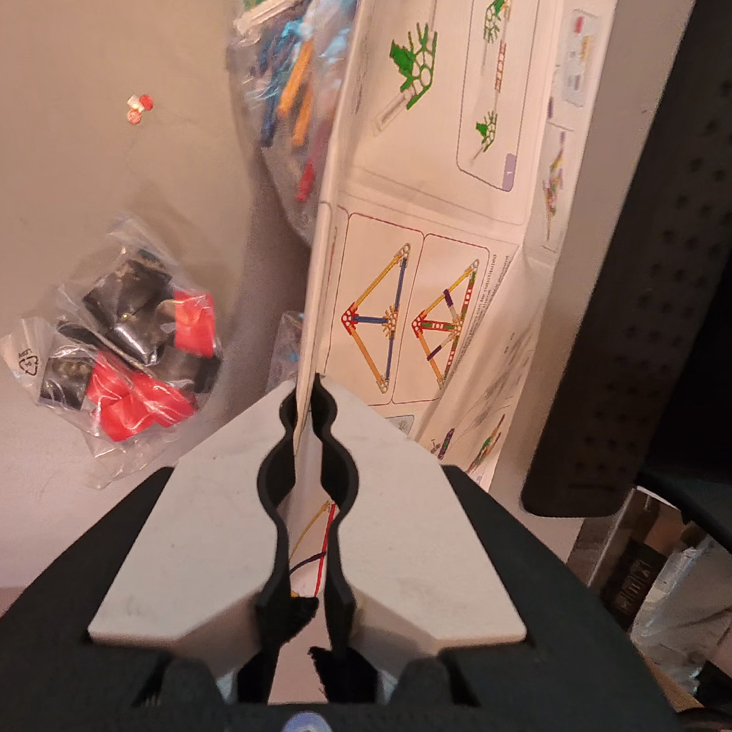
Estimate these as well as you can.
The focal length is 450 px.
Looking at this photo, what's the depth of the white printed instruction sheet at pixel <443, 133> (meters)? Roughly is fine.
Its depth is about 0.17 m.
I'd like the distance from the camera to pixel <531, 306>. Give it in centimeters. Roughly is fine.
33 cm.
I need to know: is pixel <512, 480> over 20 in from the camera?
no
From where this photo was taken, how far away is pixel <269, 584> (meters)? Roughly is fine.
Roughly 0.06 m.
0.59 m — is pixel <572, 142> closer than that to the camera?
yes
